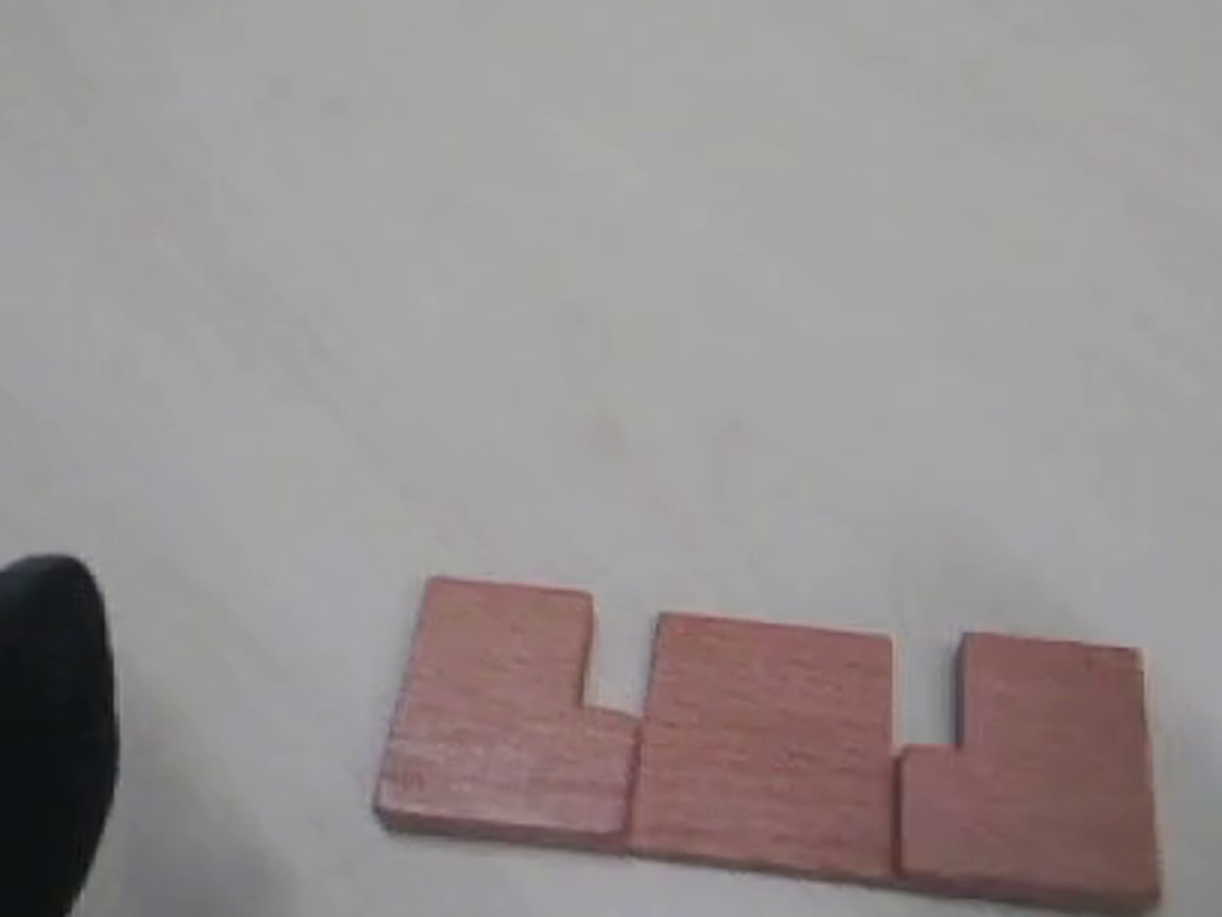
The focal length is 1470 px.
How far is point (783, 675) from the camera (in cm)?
15.3
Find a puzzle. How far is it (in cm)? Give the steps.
Location: (759, 762)
Edges: (400, 697), (1152, 786)
Apparent span = sqrt((1152 - 400)**2 + (786 - 697)**2) = 757 px
Real span ~ 7.5 cm
Distance from the camera = focal length * real span / apparent span = 1470 * 7.5 / 757 = 14.6 cm
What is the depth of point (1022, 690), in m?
0.15
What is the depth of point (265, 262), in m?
0.20
